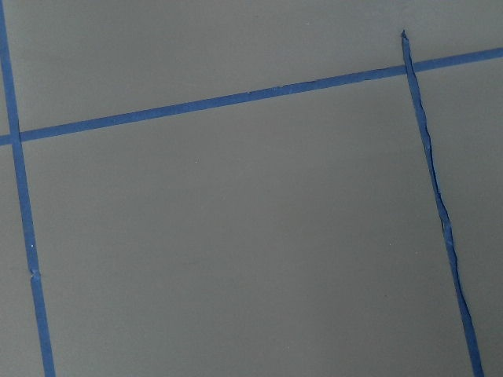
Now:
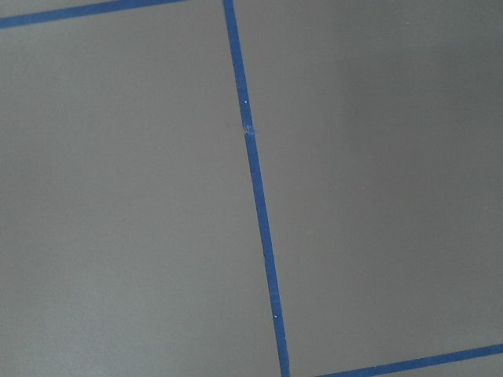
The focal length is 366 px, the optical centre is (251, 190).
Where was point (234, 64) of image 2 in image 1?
[22, 209]
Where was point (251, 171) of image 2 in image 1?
[37, 316]
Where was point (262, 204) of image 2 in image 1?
[48, 351]
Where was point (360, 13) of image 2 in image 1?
[147, 156]
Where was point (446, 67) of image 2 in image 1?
[235, 204]
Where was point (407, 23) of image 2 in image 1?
[194, 163]
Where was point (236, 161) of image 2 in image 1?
[22, 306]
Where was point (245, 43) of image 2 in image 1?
[33, 188]
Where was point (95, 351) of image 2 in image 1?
out of view
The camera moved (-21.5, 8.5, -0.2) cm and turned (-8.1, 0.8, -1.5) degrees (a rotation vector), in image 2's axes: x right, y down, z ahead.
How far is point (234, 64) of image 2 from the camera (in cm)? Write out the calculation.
Match in image 1: (22, 209)
Lens distortion: small
Without the rotation = (22, 209) rotated by (8.1, -0.8, 1.5) degrees = (14, 151)
Disparity in x = 14 − 234 = -220 px
Pixels from centre = 14 − 251 = -237 px
Depth = (focal length × move right − pixels from centre × move ahead) ÷ disparity = (366 × (-21.5) − (-237) × (-0.2)) ÷ (-220) = (-7869 − 47.4) ÷ (-220) = -7916.4 ÷ (-220) = 36.0 cm
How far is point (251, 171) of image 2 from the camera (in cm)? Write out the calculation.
Match in image 1: (37, 316)
Lens distortion: small
Without the rotation = (37, 316) rotated by (8.1, -0.8, 1.5) degrees = (36, 256)
Disparity in x = 36 − 251 = -215 px
Pixels from centre = 36 − 251 = -215 px
Depth = (focal length × move right − pixels from centre × move ahead) ÷ disparity = (366 × (-21.5) − (-215) × (-0.2)) ÷ (-215) = (-7869 − 43) ÷ (-215) = -7912 ÷ (-215) = 36.8 cm
